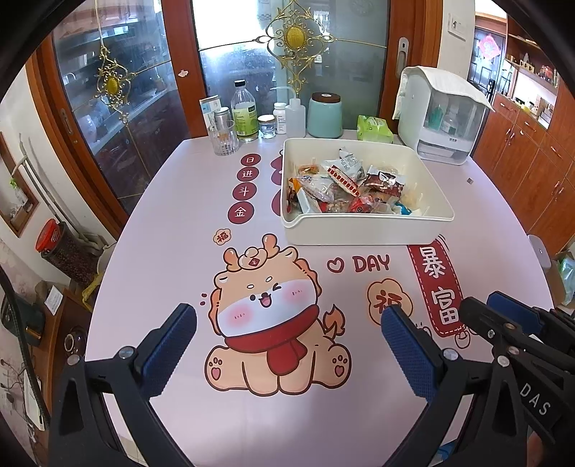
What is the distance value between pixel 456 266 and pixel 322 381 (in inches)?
13.31

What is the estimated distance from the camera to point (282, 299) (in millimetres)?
333

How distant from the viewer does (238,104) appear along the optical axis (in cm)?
54.1

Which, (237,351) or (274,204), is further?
(274,204)

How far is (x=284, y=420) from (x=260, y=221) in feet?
1.143

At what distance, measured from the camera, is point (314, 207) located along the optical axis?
37.8 centimetres

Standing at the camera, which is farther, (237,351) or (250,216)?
(250,216)

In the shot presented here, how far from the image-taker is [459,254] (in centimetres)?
36.1

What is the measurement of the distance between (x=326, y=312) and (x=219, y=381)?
18.8 centimetres

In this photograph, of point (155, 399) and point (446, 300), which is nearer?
point (155, 399)

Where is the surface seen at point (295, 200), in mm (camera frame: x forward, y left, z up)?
(424, -19, 84)

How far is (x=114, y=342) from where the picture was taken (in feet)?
0.922

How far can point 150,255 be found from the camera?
0.393m

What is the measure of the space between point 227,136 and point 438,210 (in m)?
0.594

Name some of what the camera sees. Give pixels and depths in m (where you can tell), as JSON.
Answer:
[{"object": "glass tumbler", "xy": [225, 140]}, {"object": "white appliance", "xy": [442, 119], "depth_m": 0.459}, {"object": "green tissue pack", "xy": [374, 129], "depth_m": 0.546}, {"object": "cream plastic bin", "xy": [363, 226], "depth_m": 0.336}, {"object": "teal canister", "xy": [325, 115], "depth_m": 0.562}]

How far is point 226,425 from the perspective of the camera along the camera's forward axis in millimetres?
218

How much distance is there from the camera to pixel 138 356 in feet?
0.202

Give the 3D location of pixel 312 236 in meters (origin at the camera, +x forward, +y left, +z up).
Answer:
(0.361, -0.044, 0.012)
